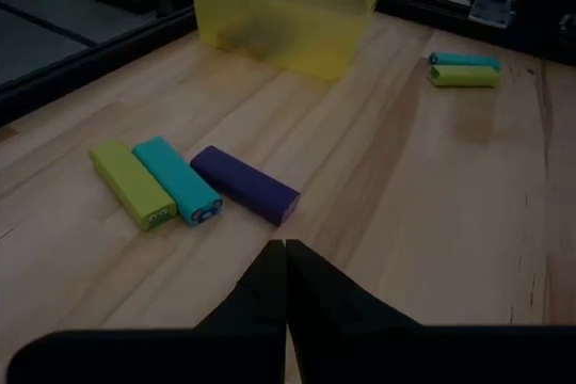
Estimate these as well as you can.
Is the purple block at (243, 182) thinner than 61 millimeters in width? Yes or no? yes
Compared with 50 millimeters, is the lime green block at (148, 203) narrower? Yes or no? yes
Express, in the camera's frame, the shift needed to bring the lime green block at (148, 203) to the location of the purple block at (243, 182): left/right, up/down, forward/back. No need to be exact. 57 millimeters right; 13 millimeters up; 19 millimeters forward
